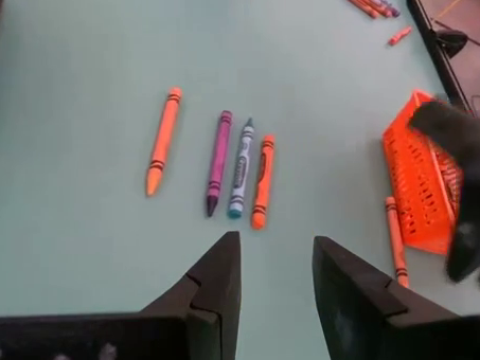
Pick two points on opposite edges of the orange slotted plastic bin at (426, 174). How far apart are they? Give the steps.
Real size ~ 14.8 cm
Opposite edges: (409, 100), (442, 254)
Apparent size = sqrt((442 - 409)**2 + (254 - 100)**2) = 157 px
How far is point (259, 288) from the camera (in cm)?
21.8
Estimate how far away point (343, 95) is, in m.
0.368
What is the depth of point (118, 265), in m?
0.187
